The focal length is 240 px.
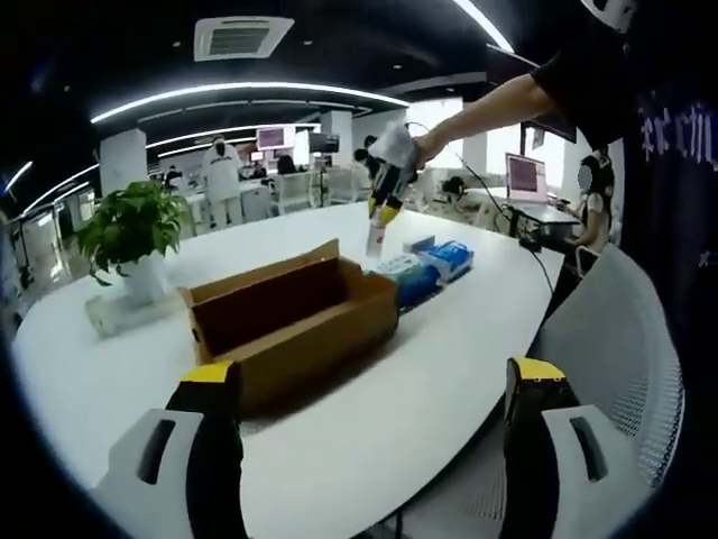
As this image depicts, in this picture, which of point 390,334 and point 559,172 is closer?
point 390,334

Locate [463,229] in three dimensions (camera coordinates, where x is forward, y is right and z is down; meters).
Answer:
(0.925, 0.392, -0.123)

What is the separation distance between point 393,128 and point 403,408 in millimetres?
431

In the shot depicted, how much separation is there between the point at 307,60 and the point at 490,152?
13.191ft

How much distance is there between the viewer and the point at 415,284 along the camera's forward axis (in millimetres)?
459

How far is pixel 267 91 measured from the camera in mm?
3851

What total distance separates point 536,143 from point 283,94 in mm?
5230

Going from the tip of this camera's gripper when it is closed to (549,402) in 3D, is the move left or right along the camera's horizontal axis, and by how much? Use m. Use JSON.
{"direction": "right", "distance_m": 0.074}

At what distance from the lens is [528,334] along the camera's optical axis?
1.132 feet

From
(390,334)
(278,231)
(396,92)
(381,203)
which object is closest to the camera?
(390,334)

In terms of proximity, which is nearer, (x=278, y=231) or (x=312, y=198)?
(x=278, y=231)

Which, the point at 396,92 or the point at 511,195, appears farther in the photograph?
the point at 396,92

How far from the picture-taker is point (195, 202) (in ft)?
8.116

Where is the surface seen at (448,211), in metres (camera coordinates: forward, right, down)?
(4.304, 1.510, -0.911)

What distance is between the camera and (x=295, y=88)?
3.928 metres

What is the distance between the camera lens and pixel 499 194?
2.125m

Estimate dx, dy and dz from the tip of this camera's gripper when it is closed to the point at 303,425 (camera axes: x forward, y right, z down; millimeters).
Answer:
(98, -74, 144)

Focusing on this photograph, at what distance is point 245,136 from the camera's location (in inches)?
207.88

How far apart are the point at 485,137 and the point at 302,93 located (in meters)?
4.243

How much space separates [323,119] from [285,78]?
8.783ft

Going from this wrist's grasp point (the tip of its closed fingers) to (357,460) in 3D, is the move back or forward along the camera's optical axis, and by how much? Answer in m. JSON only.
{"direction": "forward", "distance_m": 0.059}

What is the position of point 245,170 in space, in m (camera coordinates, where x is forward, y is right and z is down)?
(4.652, -2.840, -2.047)

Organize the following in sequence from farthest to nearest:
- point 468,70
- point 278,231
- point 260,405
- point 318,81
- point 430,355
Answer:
point 318,81
point 468,70
point 278,231
point 430,355
point 260,405

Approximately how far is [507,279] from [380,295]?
0.400 meters

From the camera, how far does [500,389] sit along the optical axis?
254 millimetres

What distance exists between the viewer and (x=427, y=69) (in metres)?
3.409

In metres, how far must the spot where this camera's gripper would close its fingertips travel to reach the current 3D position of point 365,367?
0.214
